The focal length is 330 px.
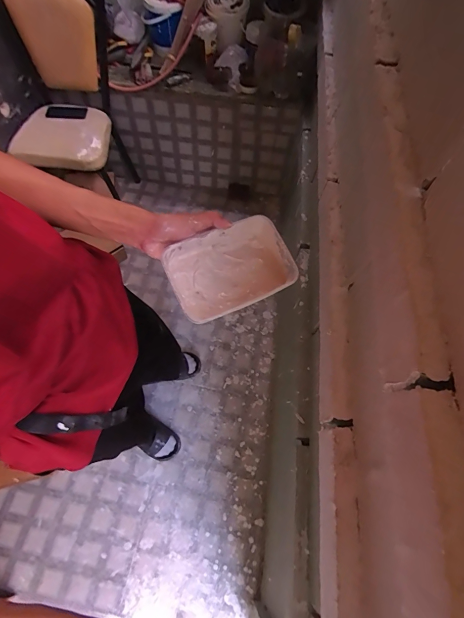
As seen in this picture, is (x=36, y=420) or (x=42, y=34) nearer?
(x=36, y=420)

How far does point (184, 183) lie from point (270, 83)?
70.0cm

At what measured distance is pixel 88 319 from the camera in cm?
43.2

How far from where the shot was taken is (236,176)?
1839mm

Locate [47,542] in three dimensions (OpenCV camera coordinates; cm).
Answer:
(-67.3, 85.2, 120.3)

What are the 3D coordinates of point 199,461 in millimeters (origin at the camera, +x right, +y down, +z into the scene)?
(-131, 617, 1331)

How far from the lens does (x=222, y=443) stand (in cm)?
137.4

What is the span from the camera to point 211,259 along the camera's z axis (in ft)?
1.56

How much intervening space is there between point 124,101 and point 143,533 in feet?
5.86

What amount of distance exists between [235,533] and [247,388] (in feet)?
1.78

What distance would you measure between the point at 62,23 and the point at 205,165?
835 mm

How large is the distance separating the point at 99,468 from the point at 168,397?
0.38 meters

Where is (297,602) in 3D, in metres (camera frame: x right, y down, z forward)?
(0.139, 0.626, 0.700)

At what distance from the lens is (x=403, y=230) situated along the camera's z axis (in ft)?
1.51

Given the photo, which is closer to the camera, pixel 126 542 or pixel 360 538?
pixel 360 538

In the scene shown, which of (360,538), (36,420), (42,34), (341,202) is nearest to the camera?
(36,420)

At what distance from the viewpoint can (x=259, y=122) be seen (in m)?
1.54

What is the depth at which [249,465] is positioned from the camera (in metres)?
1.34

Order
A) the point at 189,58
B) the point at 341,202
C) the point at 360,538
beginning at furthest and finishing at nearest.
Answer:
the point at 189,58, the point at 341,202, the point at 360,538

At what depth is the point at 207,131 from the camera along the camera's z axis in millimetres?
1527

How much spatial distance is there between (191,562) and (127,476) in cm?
38.5

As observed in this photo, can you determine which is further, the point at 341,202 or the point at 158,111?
the point at 158,111

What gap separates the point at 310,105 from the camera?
1342 millimetres
